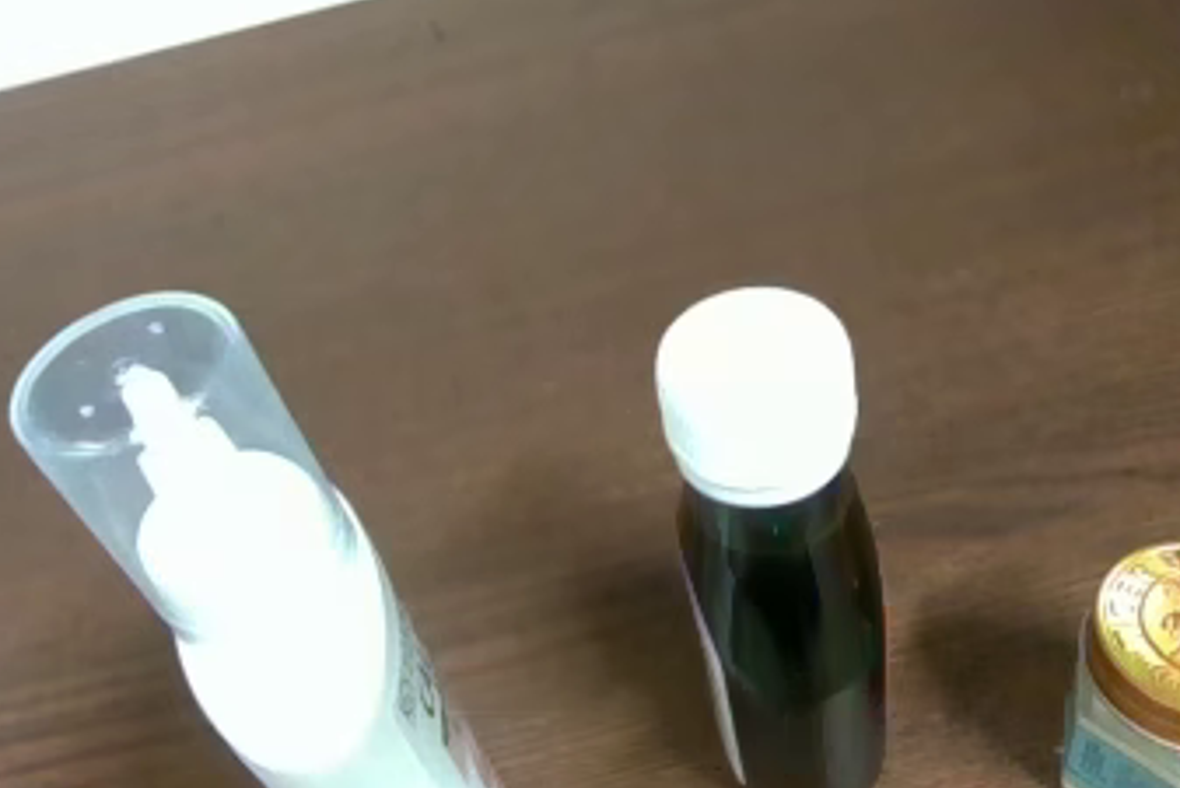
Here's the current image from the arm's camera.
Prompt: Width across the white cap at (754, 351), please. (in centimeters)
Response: About 2.8 cm across.

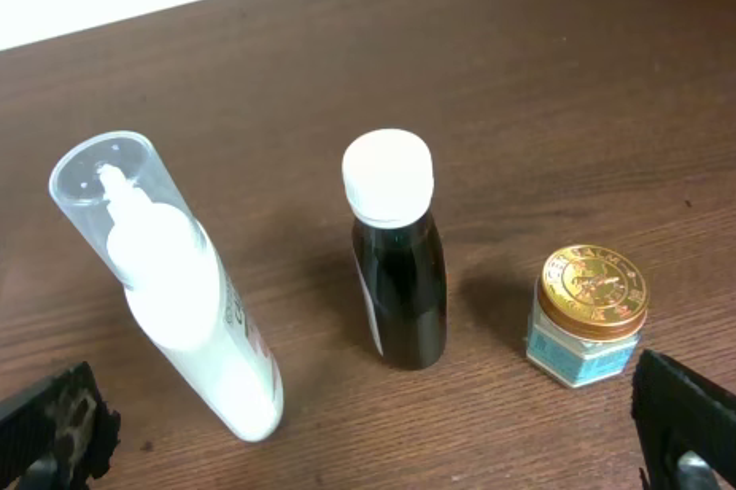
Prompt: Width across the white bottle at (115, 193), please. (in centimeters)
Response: About 3.0 cm across.

